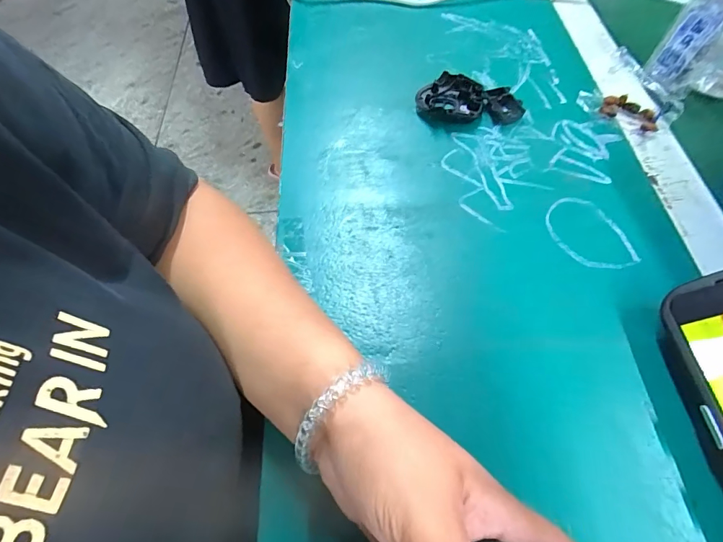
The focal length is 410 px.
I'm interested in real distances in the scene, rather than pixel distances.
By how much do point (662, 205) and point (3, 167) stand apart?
0.400 meters

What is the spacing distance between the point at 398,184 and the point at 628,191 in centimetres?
18.3

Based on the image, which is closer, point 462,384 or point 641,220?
point 462,384

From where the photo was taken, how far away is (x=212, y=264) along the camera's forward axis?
0.776 feet

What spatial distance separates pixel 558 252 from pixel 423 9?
35.4 centimetres

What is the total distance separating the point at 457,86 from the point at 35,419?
1.279 ft

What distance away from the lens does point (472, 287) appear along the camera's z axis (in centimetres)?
29.1

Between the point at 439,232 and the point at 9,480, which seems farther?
the point at 439,232

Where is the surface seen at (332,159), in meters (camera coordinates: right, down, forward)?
(-0.026, -0.100, 0.366)

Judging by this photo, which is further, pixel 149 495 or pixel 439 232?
pixel 439 232

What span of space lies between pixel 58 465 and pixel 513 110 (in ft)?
1.300

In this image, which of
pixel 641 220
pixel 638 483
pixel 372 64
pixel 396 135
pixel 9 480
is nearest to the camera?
pixel 9 480

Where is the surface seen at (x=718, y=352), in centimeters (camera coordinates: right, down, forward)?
(19.9, 4.5, 22.8)

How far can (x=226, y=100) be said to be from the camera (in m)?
1.564

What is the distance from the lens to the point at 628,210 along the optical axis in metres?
0.319

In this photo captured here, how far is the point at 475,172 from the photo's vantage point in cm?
34.4

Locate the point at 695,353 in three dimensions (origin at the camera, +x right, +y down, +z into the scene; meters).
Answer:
(0.192, 0.048, 0.235)

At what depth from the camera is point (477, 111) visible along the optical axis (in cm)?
37.6

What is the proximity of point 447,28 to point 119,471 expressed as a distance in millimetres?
489

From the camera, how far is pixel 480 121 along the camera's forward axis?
1.230 feet

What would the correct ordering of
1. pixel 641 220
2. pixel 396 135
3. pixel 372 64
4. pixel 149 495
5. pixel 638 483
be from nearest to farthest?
1. pixel 149 495
2. pixel 638 483
3. pixel 641 220
4. pixel 396 135
5. pixel 372 64

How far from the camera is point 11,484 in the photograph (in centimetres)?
12.1

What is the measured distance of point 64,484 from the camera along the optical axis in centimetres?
12.9
